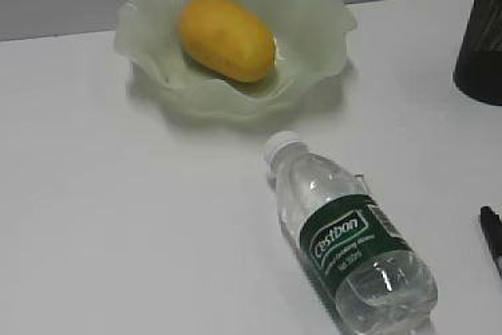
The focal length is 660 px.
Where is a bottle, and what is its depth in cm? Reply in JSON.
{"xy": [383, 290], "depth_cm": 38.8}
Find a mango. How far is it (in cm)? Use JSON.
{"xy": [225, 38], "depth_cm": 57.1}
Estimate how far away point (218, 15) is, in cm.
58.1
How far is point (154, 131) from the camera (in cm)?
57.1
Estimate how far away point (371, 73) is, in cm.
61.5
